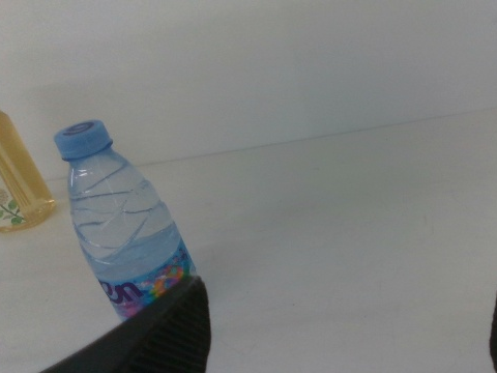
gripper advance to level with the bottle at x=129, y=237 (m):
0.190
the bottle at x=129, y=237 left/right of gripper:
left
